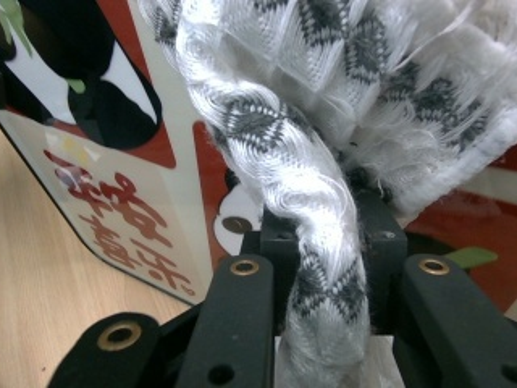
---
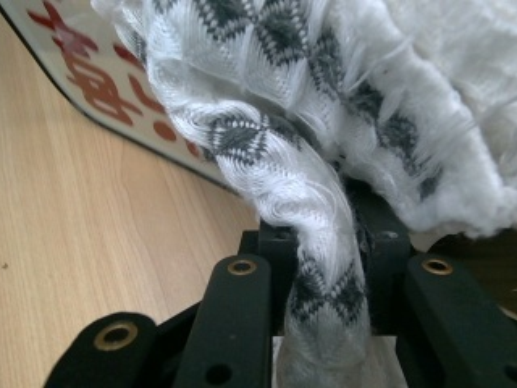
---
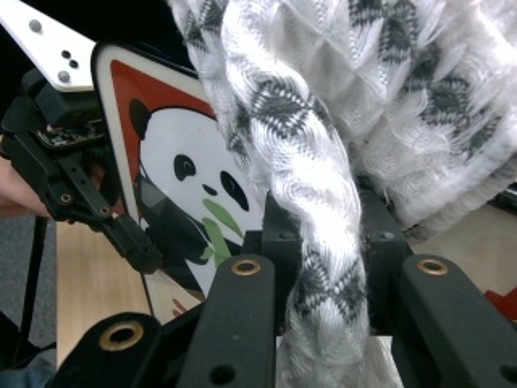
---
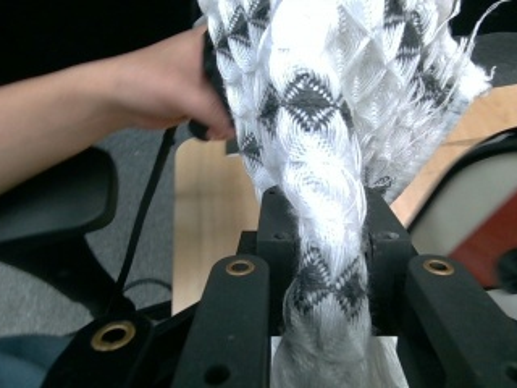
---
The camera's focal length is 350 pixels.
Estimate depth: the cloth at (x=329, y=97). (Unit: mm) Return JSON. {"result_mm": 74}
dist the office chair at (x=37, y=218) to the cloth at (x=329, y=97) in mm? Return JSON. {"result_mm": 309}
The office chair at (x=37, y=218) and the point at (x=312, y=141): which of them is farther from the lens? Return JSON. {"result": "office chair at (x=37, y=218)"}
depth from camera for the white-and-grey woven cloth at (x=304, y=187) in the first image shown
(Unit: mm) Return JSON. {"result_mm": 75}
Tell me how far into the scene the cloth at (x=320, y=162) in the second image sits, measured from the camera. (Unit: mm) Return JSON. {"result_mm": 78}
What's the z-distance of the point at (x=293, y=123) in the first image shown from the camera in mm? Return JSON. {"result_mm": 76}
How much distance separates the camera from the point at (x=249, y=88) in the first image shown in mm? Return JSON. {"result_mm": 76}
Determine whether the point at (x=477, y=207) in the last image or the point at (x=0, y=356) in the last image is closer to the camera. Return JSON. {"result": "point at (x=477, y=207) in the last image"}
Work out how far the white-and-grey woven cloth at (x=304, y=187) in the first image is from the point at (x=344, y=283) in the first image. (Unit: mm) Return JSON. {"result_mm": 22}
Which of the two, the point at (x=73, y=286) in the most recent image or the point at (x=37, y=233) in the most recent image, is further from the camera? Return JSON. {"result": "point at (x=73, y=286) in the most recent image"}
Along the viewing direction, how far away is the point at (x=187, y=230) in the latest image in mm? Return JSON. {"result_mm": 401}
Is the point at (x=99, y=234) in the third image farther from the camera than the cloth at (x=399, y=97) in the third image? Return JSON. {"result": true}
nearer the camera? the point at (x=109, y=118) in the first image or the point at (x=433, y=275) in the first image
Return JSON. {"result": "point at (x=433, y=275) in the first image"}
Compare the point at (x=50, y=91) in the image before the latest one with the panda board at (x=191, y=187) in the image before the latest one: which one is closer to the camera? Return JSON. {"result": "panda board at (x=191, y=187) in the image before the latest one"}
